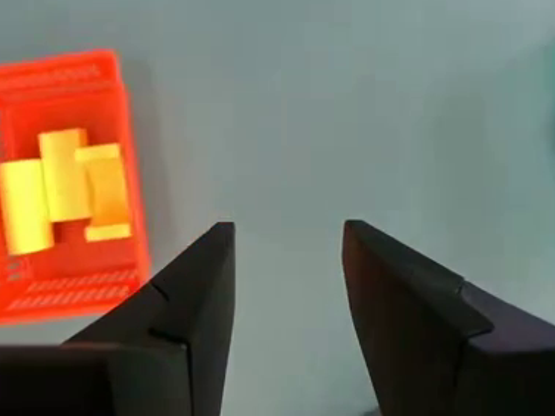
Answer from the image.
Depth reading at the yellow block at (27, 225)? 30.6 cm
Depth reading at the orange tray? 32.4 cm
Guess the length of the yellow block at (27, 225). 5.9 cm
